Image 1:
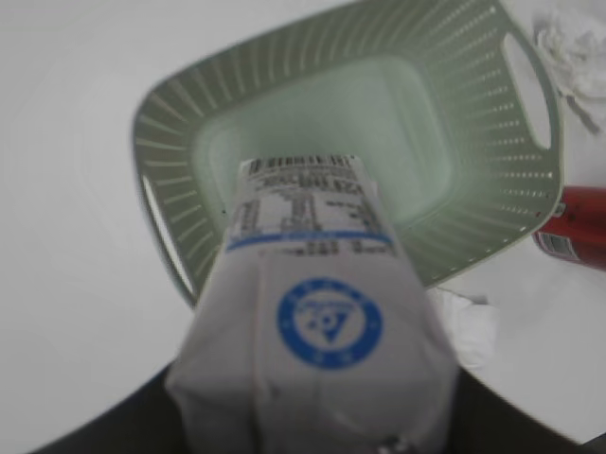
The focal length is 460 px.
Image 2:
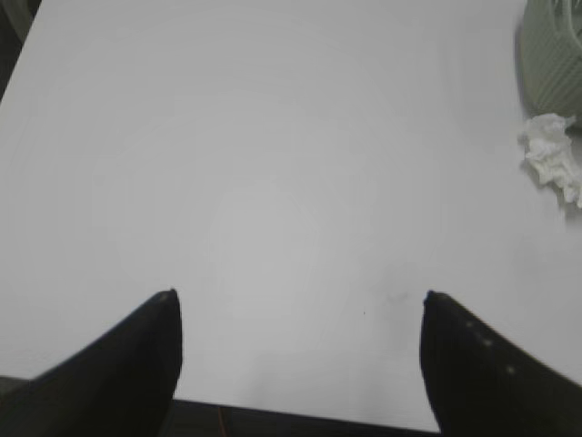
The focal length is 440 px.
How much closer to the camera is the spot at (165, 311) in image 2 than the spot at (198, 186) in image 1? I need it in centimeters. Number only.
18.9
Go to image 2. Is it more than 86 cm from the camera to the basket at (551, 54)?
no
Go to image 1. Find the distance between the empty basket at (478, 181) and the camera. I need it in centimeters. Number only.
30.7
